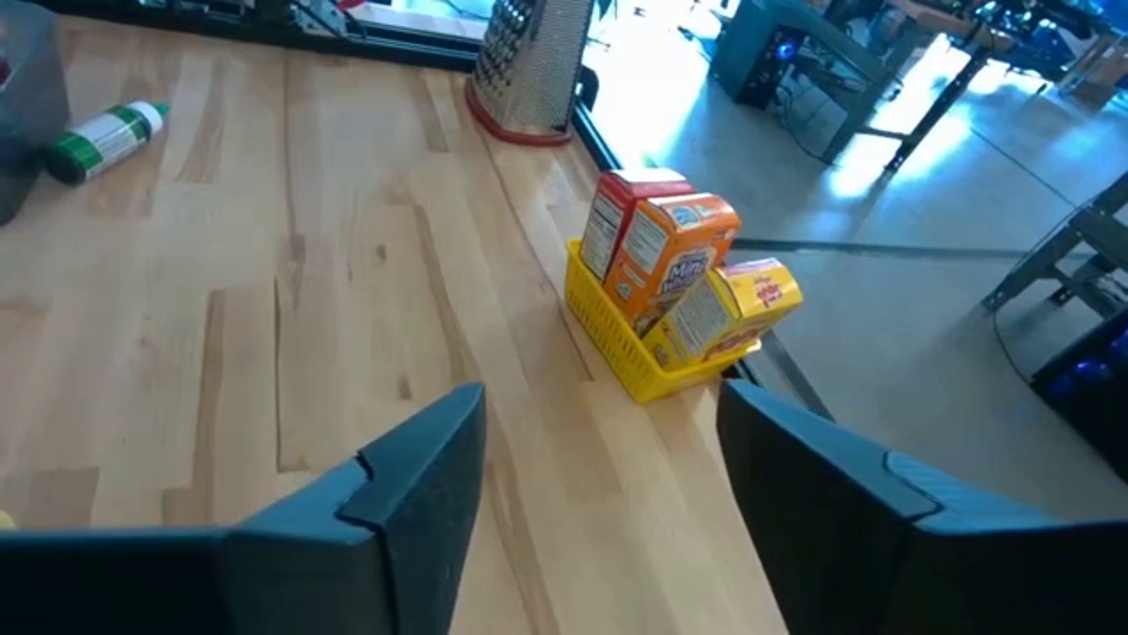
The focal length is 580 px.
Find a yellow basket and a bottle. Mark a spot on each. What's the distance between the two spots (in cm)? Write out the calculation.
Yellow basket: pixel (647, 381), depth ≈ 43.8 cm
Bottle: pixel (96, 143), depth ≈ 44.2 cm
Offset across the image ≈ 46.5 cm
Depth offset = 44.2 - 43.8 = 0.4 cm
Distance = √(offset across the image² + depth offset²) = √(46.5² + 0.4²) = 46.5 cm
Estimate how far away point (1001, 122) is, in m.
4.515
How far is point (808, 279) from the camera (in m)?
2.290
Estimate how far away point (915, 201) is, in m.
3.133
